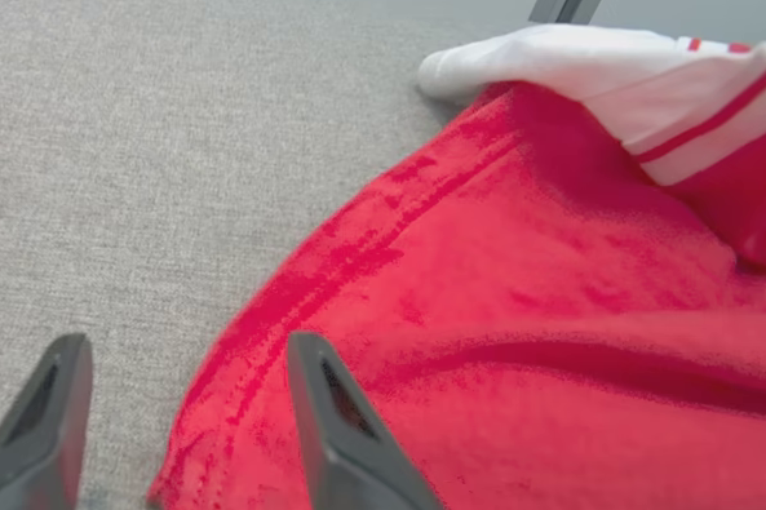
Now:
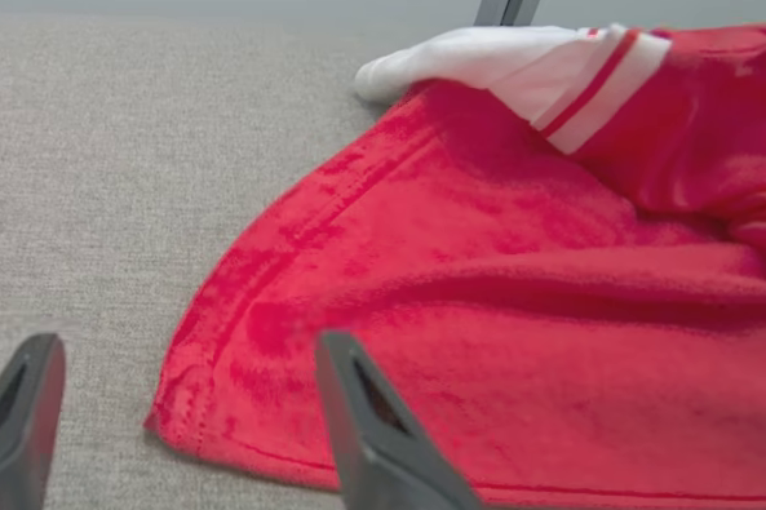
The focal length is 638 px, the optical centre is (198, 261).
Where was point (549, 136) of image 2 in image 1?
[646, 162]
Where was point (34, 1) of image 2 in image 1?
out of view
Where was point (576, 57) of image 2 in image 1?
[710, 77]
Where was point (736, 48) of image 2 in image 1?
out of view
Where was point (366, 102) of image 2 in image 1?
[429, 99]
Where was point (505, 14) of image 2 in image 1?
[562, 9]
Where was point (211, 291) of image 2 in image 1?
[242, 328]
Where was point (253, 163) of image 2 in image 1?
[298, 160]
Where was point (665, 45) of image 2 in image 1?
out of view
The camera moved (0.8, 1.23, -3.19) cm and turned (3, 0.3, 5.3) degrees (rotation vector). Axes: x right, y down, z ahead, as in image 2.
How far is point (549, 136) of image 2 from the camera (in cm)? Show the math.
Same point in image 1: (646, 162)
Lens distortion: too large to triangulate
Depth by eye ~ 21.1 cm
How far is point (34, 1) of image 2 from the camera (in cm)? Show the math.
Same point in image 1: out of view, so can't triangulate
Depth by eye ~ 64.5 cm
